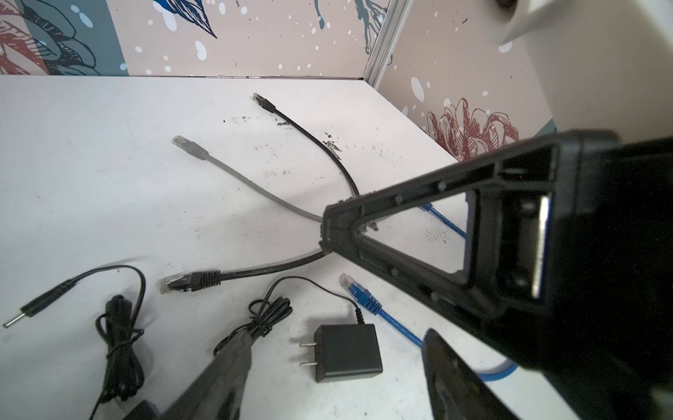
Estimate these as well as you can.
Operator: need distance the surface at (x=297, y=338) to the surface at (x=219, y=26)
Robot: 49.0 centimeters
Operator: Please report the distance between the lens and the surface at (x=453, y=104).
Robot: 56.9 centimeters
Operator: From the surface at (x=85, y=384), how far is the surface at (x=562, y=358)?
Robot: 24.5 centimeters
Operator: Measure how far the surface at (x=165, y=301) and the surface at (x=453, y=104) are from each other.
Robot: 64.0 centimeters
Operator: Determine whether the surface at (x=327, y=66) or the surface at (x=219, y=26) is closer to the camera.
Robot: the surface at (x=219, y=26)
Operator: What is the distance between the camera and the surface at (x=85, y=384)?
Robot: 14.9 centimeters
Operator: what depth is the surface at (x=165, y=301) at
Robot: 19.0 centimeters
